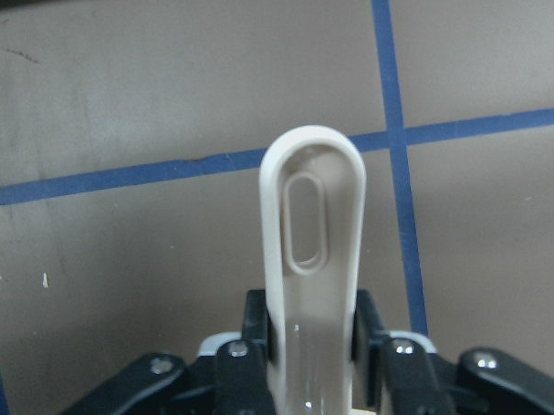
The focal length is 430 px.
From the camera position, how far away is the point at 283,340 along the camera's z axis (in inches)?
5.65

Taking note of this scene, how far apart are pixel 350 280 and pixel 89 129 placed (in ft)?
0.52

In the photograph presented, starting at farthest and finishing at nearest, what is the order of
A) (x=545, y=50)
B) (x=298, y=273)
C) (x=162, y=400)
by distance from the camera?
(x=545, y=50) → (x=298, y=273) → (x=162, y=400)

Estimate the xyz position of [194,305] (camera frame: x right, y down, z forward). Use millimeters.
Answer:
(-45, 54, 235)

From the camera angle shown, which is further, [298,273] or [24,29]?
[24,29]

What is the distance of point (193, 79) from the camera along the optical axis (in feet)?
0.73

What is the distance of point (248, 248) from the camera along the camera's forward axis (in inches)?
9.22

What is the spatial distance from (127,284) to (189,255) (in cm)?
3.7

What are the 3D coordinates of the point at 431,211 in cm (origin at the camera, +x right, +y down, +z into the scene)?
(8.7, 0.2, 24.0)

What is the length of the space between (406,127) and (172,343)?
176 millimetres

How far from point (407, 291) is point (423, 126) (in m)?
0.09

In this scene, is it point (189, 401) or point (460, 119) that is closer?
point (189, 401)

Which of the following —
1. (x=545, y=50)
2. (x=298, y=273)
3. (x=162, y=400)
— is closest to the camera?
(x=162, y=400)

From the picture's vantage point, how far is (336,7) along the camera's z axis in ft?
0.74

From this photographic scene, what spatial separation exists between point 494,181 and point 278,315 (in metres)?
0.17

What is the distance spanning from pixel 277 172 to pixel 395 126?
0.13 meters

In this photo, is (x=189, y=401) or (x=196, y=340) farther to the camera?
(x=196, y=340)

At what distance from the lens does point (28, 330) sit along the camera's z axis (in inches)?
9.02

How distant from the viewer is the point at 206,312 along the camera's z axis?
0.24 metres

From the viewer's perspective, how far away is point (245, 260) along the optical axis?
0.770 ft

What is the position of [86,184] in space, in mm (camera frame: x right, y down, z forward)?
(-100, -12, 224)

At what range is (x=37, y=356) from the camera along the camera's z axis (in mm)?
231

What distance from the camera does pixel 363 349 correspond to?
131mm
